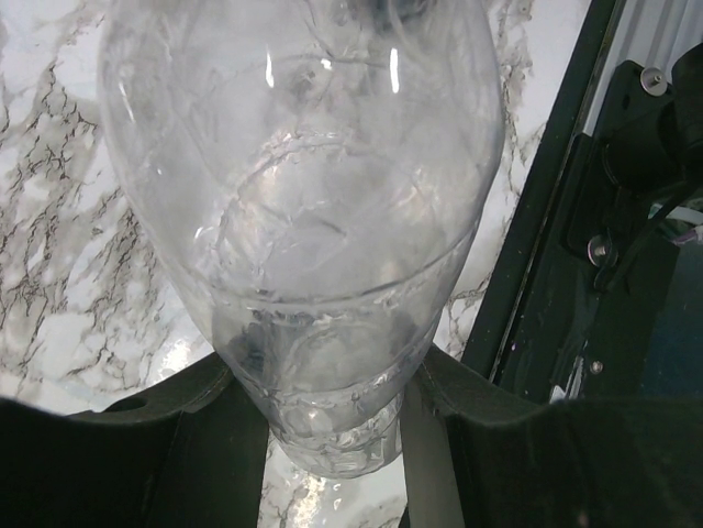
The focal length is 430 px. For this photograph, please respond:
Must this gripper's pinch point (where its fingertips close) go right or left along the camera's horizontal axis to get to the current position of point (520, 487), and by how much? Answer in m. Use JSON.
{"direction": "right", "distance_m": 0.025}

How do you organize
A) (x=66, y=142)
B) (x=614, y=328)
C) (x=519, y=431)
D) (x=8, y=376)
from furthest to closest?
1. (x=614, y=328)
2. (x=66, y=142)
3. (x=8, y=376)
4. (x=519, y=431)

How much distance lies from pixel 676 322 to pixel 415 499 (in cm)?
39.2

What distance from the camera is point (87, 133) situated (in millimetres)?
291

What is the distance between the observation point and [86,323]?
0.276 meters

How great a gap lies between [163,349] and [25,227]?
11.8cm

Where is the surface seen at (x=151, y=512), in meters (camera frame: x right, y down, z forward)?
(-0.029, 0.035, 0.061)

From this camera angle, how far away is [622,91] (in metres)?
0.398

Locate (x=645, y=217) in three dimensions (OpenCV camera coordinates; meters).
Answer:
(0.259, -0.046, 0.379)

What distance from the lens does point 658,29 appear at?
42.5 cm

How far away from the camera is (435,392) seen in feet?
0.266

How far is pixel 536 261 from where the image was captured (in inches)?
14.30

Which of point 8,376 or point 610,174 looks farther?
point 610,174

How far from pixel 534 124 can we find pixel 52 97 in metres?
0.374

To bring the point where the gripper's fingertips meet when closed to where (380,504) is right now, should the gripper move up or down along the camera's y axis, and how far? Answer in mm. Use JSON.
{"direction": "down", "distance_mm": 149}

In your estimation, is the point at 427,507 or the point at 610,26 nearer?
the point at 427,507

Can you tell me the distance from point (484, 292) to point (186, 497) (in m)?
0.308

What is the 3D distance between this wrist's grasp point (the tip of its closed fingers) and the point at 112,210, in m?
0.218

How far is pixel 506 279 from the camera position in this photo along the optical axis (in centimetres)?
35.4

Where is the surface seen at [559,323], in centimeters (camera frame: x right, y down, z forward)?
(17.1, 4.5, 35.7)

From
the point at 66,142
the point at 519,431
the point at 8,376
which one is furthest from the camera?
the point at 66,142

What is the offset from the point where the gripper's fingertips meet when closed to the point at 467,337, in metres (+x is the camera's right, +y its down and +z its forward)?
(0.095, 0.034, 0.187)

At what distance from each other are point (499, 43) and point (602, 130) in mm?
122

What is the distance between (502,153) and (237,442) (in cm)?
33.8

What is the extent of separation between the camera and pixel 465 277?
0.341 metres

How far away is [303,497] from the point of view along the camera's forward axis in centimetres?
29.3

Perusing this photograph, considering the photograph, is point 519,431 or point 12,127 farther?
point 12,127
